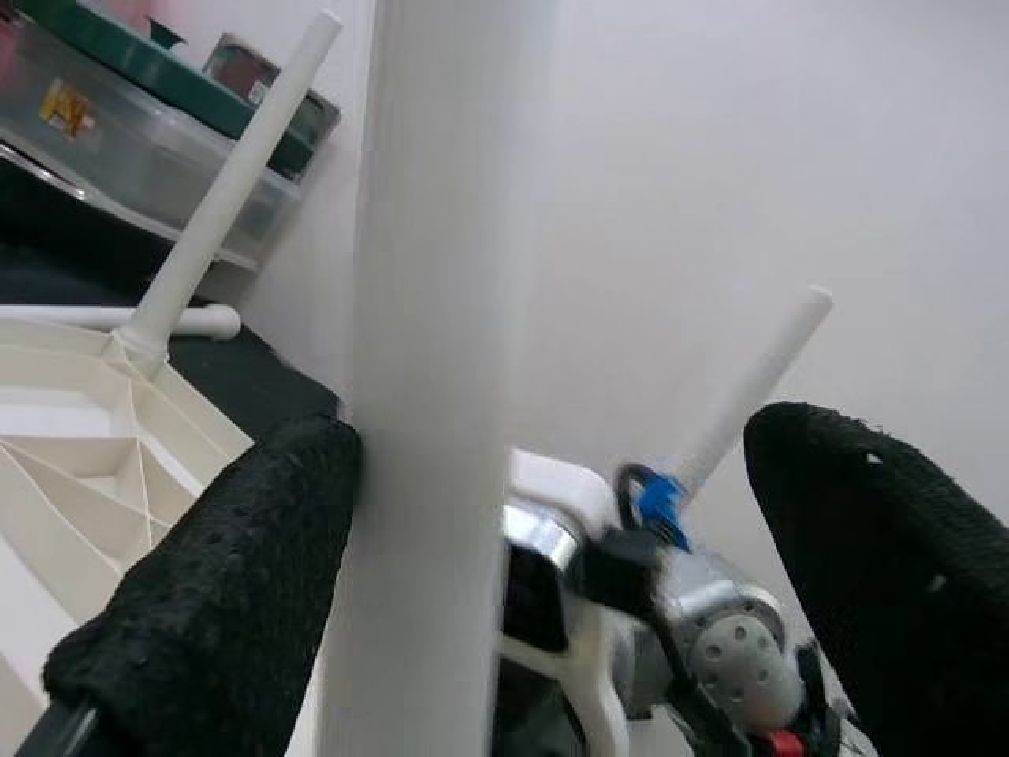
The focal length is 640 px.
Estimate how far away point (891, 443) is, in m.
0.08
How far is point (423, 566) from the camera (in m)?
0.10
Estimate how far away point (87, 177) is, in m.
0.71
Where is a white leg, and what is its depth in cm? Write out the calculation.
Position in the image: (434, 380)
Edges: (354, 370), (506, 385)
Size in pixels = √((506 − 354)² + (385 − 370)²) = 153 px
Real size ≈ 2.5 cm
Depth = focal length × real size / size in pixels = 640 × 2.5 / 153 = 10.5 cm
